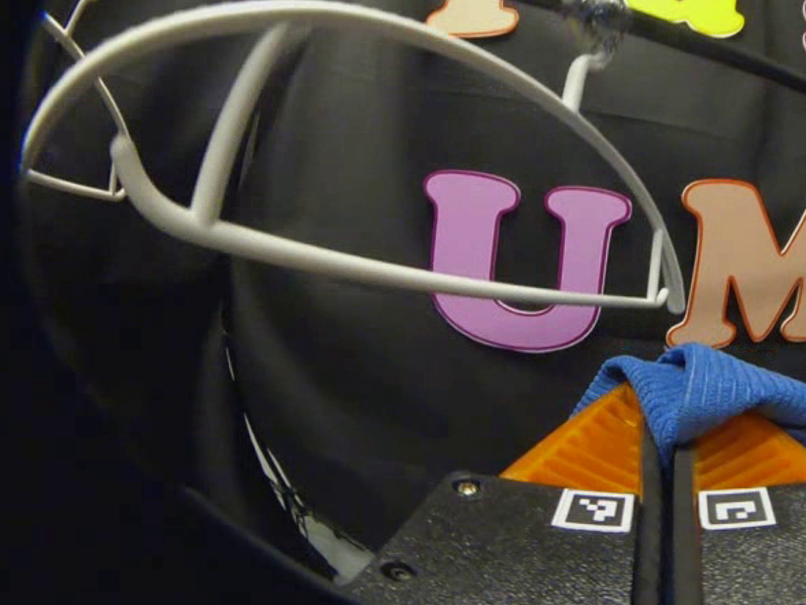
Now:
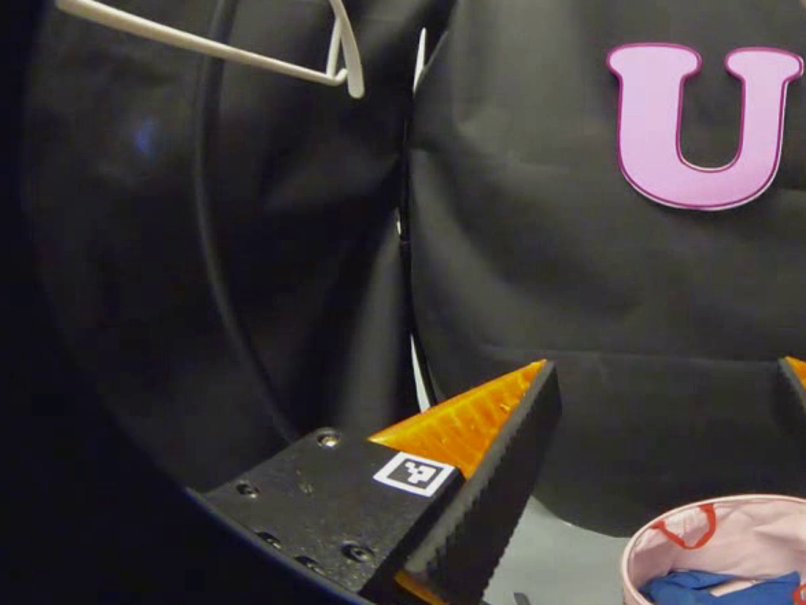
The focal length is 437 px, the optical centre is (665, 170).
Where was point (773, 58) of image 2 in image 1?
[599, 199]
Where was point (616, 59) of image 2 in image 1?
[433, 185]
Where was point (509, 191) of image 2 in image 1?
[320, 311]
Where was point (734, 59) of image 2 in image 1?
[555, 198]
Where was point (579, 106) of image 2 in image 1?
[393, 230]
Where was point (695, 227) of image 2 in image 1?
[514, 364]
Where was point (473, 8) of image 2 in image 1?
[302, 105]
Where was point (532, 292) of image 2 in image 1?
[347, 414]
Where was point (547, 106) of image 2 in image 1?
[359, 227]
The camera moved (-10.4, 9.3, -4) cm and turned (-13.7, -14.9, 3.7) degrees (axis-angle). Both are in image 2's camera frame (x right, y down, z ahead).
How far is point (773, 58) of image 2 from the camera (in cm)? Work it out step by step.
Same point in image 1: (599, 199)
Lens distortion: too large to triangulate
Depth ≈ 66.2 cm
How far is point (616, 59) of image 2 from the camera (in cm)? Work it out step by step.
Same point in image 1: (433, 185)
Lens distortion: too large to triangulate
Depth ≈ 66.2 cm
